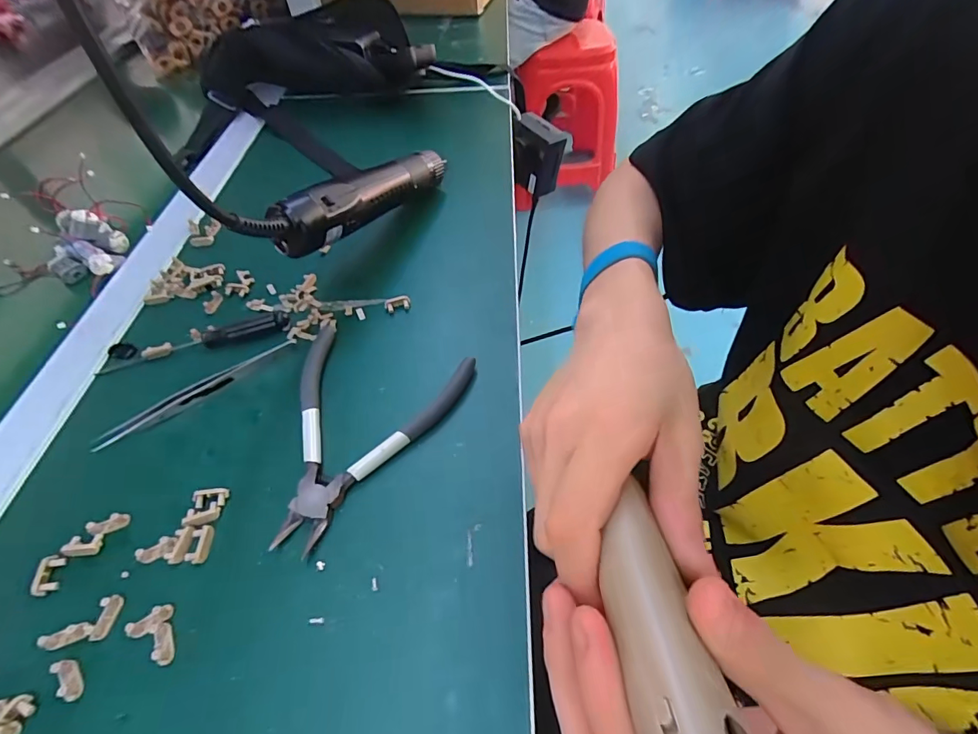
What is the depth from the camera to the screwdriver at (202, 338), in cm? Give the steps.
Edge pixels: (107, 359), (289, 318)
Physical size across the view ≈ 13.5 cm
Size in pixels = √((289 − 107)² + (359 − 318)²) = 187 px
Focal length ≈ 450 px
Distance = focal length × physical size / size in pixels = 450 × 13.5 / 187 = 32.5 cm
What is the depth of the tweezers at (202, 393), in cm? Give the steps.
Edge pixels: (91, 452), (287, 340)
Physical size across the view ≈ 15.1 cm
Size in pixels = √((287 − 91)² + (452 − 340)²) = 226 px
Distance = focal length × physical size / size in pixels = 450 × 15.1 / 226 = 30.1 cm
